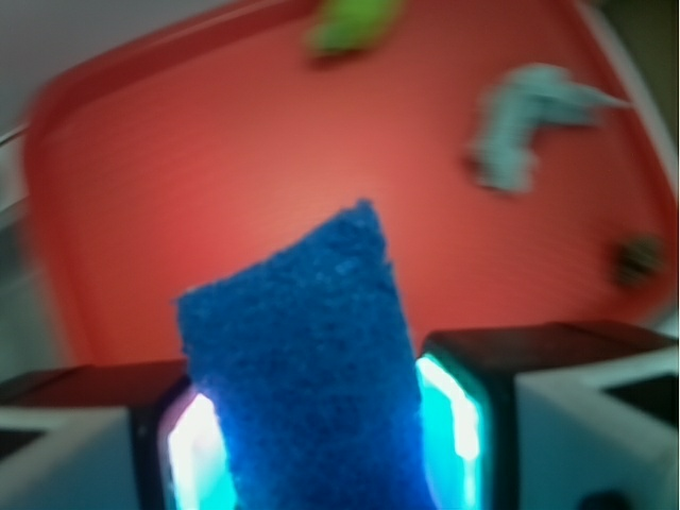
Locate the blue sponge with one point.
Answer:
(303, 361)

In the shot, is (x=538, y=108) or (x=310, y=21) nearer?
(x=538, y=108)

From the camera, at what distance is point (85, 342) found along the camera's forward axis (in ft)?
0.639

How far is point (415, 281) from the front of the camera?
21.5 cm

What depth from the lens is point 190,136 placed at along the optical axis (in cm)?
21.9

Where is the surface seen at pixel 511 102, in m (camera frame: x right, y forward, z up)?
(0.111, 0.198, 0.092)

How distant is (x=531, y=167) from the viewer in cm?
22.6

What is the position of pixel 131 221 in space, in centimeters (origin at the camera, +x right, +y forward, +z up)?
(-11.9, 21.3, 2.4)

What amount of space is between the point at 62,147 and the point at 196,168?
0.301ft

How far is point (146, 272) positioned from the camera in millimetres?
210

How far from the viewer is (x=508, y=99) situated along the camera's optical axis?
7.94 inches

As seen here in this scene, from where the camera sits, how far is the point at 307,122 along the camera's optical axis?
22.3 cm

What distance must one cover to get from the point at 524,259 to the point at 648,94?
182 mm

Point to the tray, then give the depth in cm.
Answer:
(213,149), 21.9 cm

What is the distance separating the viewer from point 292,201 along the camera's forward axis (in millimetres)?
217

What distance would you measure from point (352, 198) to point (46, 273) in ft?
0.616

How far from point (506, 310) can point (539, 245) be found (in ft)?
0.158
